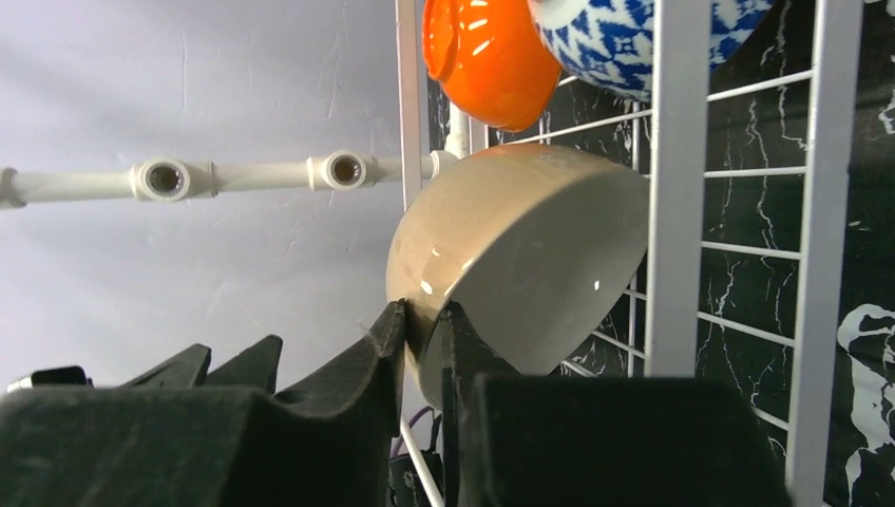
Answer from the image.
Operator: The blue-and-white bowl @ (594,32) on the left side of the tool? Return a boolean.
Robot: false
Operator: What distance lies between the orange bowl @ (495,69) and the tips of the gripper?
Robot: 0.159 m
Operator: Distance the end effector must still advance to draw level with the blue-and-white bowl @ (594,32)?
Robot: 0.076 m
